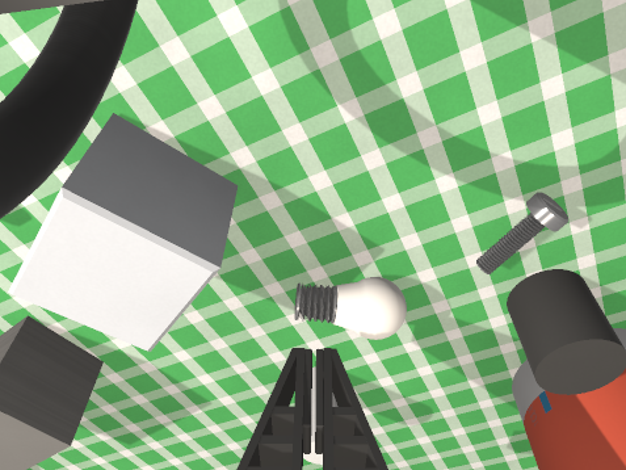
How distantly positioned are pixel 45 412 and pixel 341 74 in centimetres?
13.9

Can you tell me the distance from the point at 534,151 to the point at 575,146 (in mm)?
10

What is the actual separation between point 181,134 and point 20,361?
9.5cm

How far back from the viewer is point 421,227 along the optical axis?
15.3cm

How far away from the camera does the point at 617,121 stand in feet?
0.432

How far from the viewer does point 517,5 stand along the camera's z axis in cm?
11.5

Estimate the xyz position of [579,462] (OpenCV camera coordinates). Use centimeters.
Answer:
(8.0, 6.9, 15.6)

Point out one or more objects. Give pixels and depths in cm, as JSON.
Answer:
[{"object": "bulb", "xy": [354, 306], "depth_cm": 15.2}, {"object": "cube", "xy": [129, 236], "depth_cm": 10.9}, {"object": "bolt", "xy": [526, 230], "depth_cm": 14.3}, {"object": "block", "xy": [29, 399], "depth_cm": 16.3}, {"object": "cylinder", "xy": [564, 334], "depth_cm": 14.4}]

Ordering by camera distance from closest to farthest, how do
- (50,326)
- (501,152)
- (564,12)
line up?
(564,12) → (501,152) → (50,326)

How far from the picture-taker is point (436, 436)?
223mm

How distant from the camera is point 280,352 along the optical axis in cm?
18.8

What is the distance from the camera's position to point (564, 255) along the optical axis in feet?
0.522

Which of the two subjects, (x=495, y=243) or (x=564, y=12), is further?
(x=495, y=243)

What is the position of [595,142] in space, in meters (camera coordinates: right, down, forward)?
(0.074, -0.024, 0.135)

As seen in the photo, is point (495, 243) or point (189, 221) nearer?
point (189, 221)

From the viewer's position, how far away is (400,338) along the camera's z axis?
0.183 meters

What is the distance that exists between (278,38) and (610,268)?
0.406 feet

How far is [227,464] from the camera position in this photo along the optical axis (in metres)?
0.238
